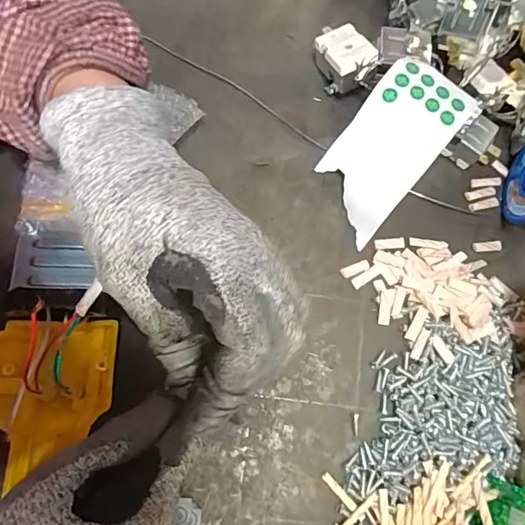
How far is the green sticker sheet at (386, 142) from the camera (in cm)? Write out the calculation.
Opposite edges: (478, 103), (356, 245)
Real size ~ 12.8 cm
Size in pixels = sqrt((478 - 356)**2 + (245 - 103)**2) = 187 px
Focal length ~ 470 px
Distance from the camera = focal length * real size / size in pixels = 470 * 12.8 / 187 = 32.2 cm
